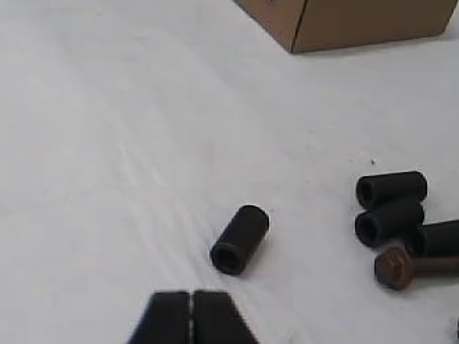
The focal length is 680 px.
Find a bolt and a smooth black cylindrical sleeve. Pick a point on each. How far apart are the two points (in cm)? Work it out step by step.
Bolt: pixel (397, 268), depth ≈ 31.0 cm
Smooth black cylindrical sleeve: pixel (243, 235), depth ≈ 30.8 cm
Offset in the image plane ≈ 7.1 cm
Depth offset = 31.0 − 30.8 = 0.2 cm
Straight-line distance = √(offset in the image plane² + depth offset²) = √(7.1² + 0.2²) = 7.1 cm
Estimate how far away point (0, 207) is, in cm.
32.0
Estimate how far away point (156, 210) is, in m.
0.335
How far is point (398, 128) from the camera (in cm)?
42.7
